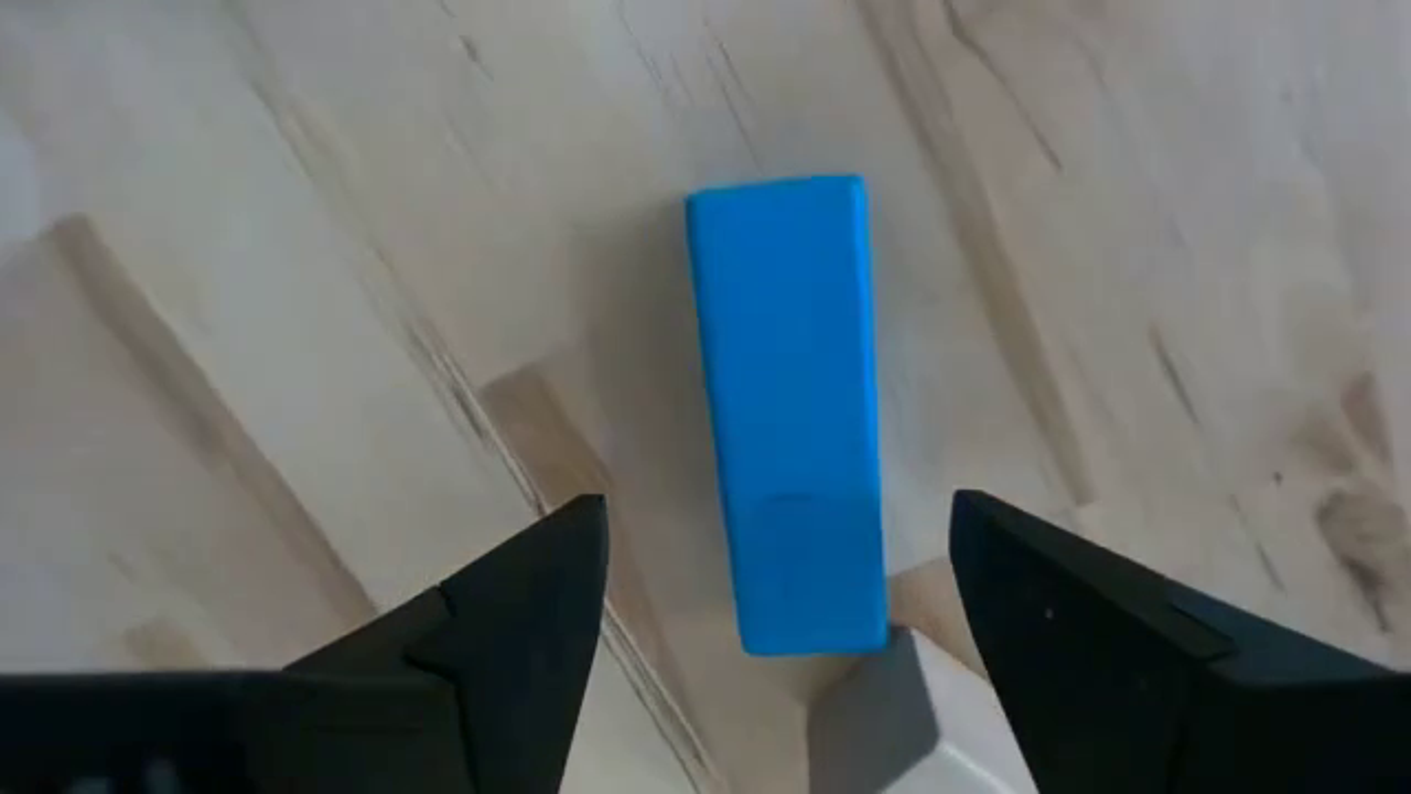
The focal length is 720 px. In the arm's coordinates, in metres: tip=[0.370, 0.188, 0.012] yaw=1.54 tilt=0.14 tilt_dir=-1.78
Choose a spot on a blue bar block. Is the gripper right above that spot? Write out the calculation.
Blue bar block: at (777, 232)
Spot straight below the gripper: (786, 520)
Offset right in the image ≈ -0.002 m
Offset up in the image ≈ 0.043 m
Image right, in the arm's axes = (cos(yaw), sin(yaw)) = (cos(1.54), sin(1.54)) = (0.031, 1.000)
Image up, in the arm's axes = (-sin(yaw), cos(yaw)) = (-1.000, 0.031)
Move = offset right × image right + offset up × image up = -0.002 × (0.031, 1.000) + 0.043 × (-1.000, 0.031) = (-0.043, -0.001) m
Target = tip + move = (0.370, 0.188) + (-0.043, -0.001) = (0.327, 0.187) m
Distance to move = √((-0.043)² + (-0.001)²) = 0.043 m
Lined up (within 0.02 m)? 0.043 ≥ 0.02, so no
